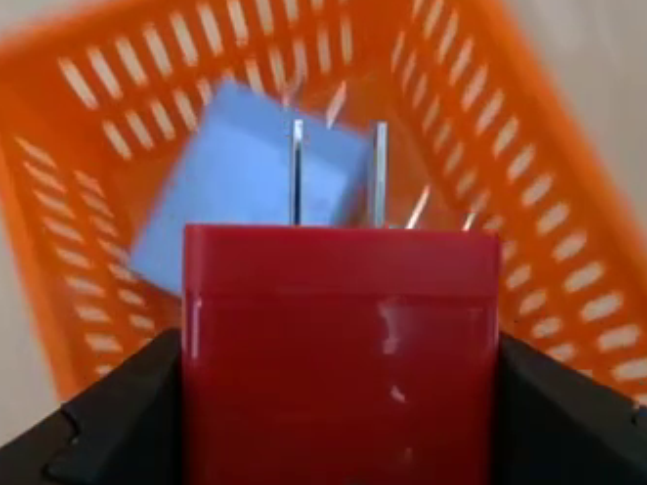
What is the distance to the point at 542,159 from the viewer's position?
138mm

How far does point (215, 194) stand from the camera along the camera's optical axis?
15.2cm

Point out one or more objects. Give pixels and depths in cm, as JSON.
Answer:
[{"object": "red charger", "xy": [339, 397], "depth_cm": 8.3}, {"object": "pale blue block", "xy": [245, 192], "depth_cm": 15.2}]

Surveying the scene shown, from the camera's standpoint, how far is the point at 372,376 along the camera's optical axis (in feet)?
0.274

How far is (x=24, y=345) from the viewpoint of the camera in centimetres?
17.4

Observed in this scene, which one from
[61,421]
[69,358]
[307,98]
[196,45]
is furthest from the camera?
[307,98]

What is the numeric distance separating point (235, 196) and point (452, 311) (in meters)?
0.080

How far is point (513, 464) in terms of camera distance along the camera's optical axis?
0.288 ft

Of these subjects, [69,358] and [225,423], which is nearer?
[225,423]

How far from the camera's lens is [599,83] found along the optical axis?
0.628ft

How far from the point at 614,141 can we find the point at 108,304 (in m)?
0.146

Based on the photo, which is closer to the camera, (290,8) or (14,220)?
(14,220)

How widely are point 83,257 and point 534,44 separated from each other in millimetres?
144

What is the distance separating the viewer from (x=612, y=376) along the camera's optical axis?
142 millimetres

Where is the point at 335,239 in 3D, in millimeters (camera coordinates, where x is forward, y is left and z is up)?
(82, -1, 0)

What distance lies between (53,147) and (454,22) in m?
0.101

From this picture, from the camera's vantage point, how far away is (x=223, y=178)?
15.3 centimetres

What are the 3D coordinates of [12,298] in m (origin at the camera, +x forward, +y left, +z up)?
(0.178, 0.090, -0.016)
